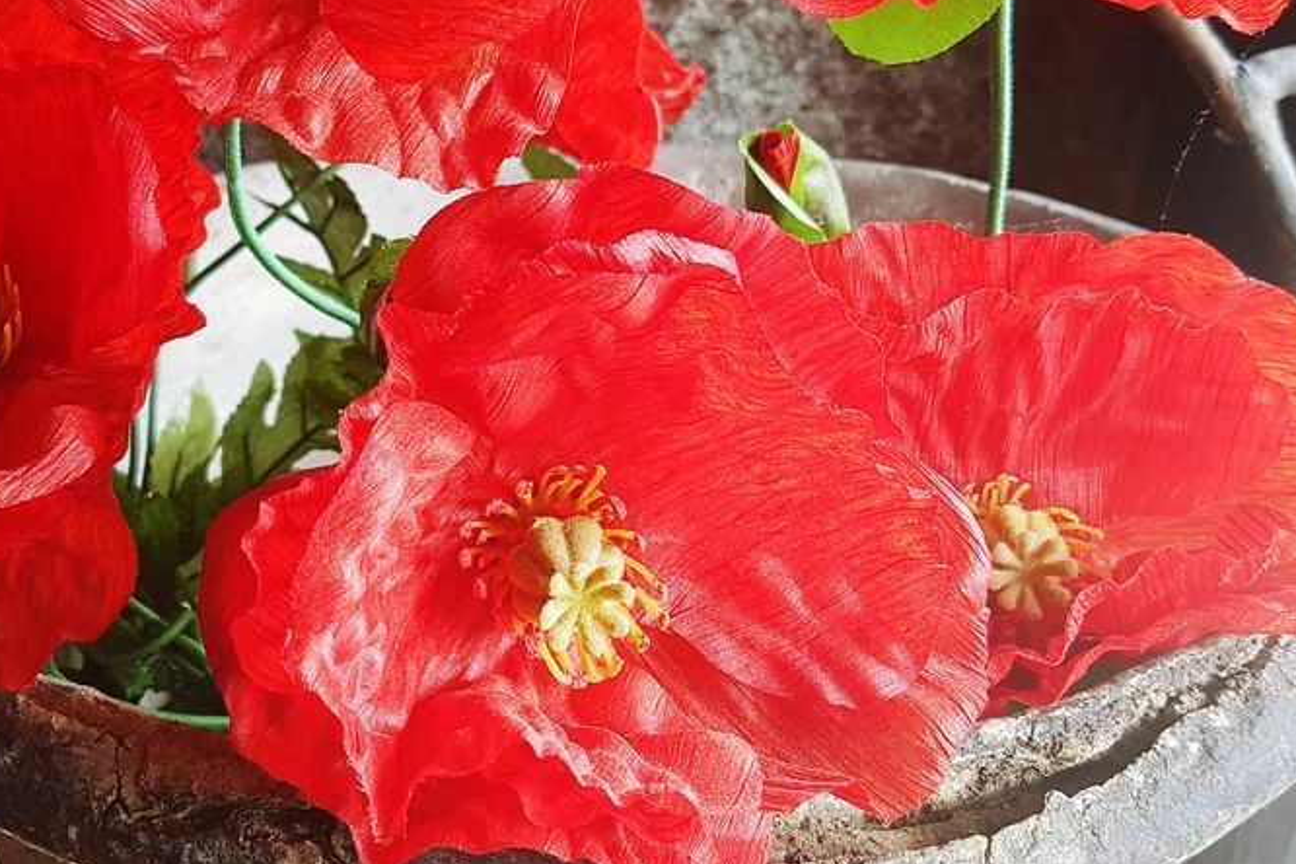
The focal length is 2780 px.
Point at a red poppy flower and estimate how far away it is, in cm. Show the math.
Location: (606, 557)
Opposite edges: (209, 631), (948, 489)
Apparent span = sqrt((948 - 209)^2 + (631 - 489)^2) = 753 px
Physical span ≈ 11.2 cm
Distance from the camera = focal length * physical span / apparent span = 2780 * 11.2 / 753 = 41.3 cm
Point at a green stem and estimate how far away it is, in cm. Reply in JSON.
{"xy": [1001, 121], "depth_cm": 48.2}
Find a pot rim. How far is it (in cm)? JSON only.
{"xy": [828, 863], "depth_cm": 43.5}
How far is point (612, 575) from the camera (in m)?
0.414
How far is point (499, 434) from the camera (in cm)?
42.1
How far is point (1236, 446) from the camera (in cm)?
46.3
